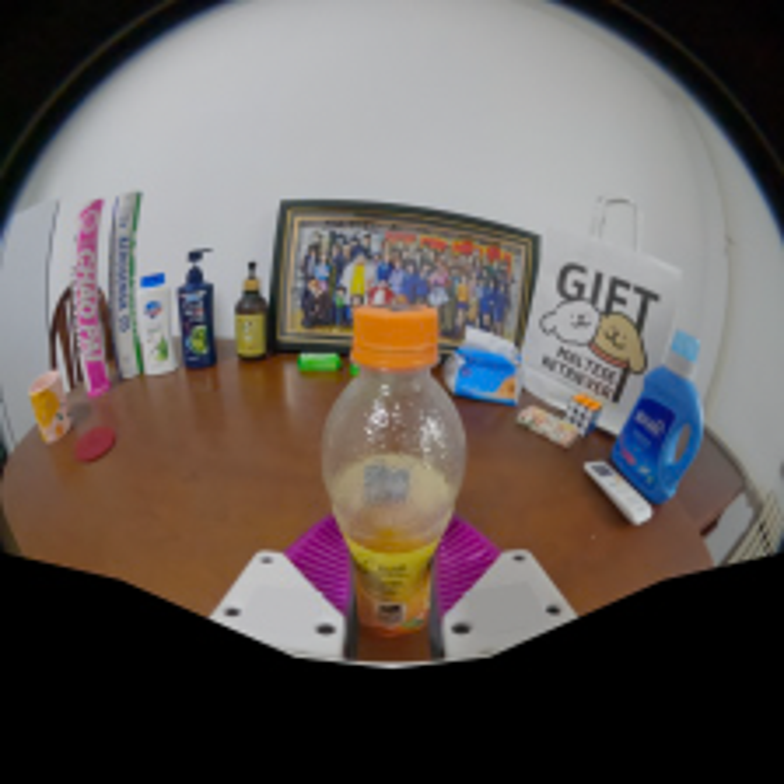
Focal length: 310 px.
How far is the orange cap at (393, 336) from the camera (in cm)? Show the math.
True size: about 1.8 cm
Edges: (393, 306), (393, 369)
Size in pixels = 369 - 306 = 63 px
Distance = focal length * true size / size in pixels = 310 * 1.8 / 63 = 8.9 cm
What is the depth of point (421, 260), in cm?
64.2
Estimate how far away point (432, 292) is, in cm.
66.4
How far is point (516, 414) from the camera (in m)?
0.523
